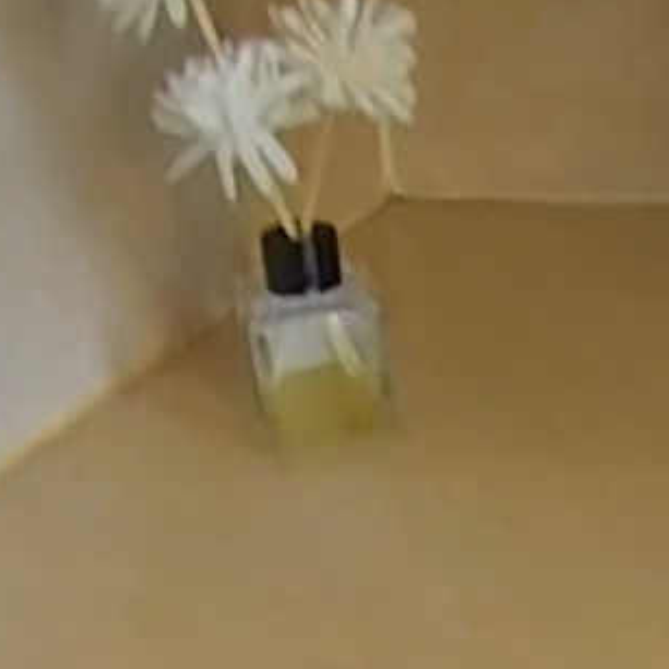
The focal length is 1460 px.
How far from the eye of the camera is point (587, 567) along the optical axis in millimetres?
353

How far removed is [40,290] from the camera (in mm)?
474

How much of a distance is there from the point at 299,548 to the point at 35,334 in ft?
0.442

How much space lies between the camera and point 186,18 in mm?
390

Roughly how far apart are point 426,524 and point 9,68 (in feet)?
0.615

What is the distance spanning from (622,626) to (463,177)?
0.377 meters

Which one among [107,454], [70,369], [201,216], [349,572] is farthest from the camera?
[201,216]

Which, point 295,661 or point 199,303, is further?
point 199,303

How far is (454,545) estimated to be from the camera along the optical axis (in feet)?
1.220

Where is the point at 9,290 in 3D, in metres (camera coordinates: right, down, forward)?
(-0.098, -0.012, 0.459)

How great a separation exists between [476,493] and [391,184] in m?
0.305

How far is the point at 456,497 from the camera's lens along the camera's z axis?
15.57 inches

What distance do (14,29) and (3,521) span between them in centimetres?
15.0

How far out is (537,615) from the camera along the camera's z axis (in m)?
0.339

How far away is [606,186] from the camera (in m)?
0.668

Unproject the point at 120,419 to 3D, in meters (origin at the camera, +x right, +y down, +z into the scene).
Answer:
(-0.066, 0.027, 0.462)

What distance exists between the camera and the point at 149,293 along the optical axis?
1.717ft

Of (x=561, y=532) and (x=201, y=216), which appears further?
(x=201, y=216)

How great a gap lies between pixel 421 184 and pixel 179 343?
0.189 m

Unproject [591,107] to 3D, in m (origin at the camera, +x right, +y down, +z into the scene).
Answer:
(0.116, -0.102, 0.663)

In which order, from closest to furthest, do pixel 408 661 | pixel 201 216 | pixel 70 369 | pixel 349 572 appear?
1. pixel 408 661
2. pixel 349 572
3. pixel 70 369
4. pixel 201 216

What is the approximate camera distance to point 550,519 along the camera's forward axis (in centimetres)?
37.9

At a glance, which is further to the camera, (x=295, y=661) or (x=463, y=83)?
(x=463, y=83)
